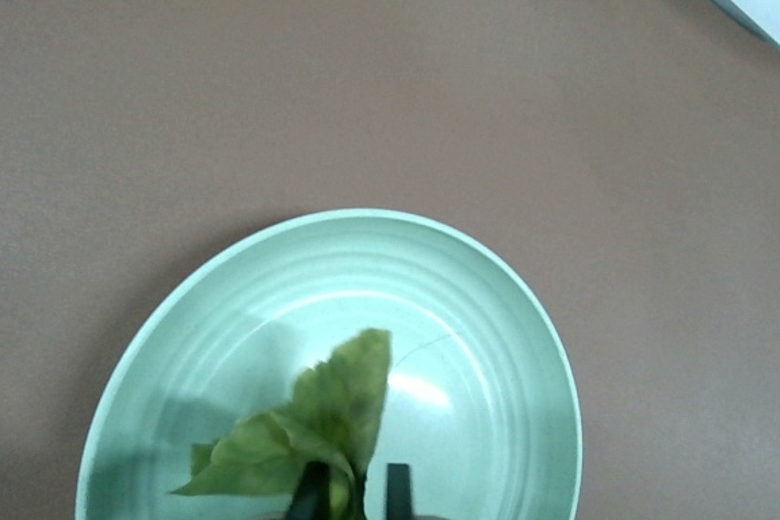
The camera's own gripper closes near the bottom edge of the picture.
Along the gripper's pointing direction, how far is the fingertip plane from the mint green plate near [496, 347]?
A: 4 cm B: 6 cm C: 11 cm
B
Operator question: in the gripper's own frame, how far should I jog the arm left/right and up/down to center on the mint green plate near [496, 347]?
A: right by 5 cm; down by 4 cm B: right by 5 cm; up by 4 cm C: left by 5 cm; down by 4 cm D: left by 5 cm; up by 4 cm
B
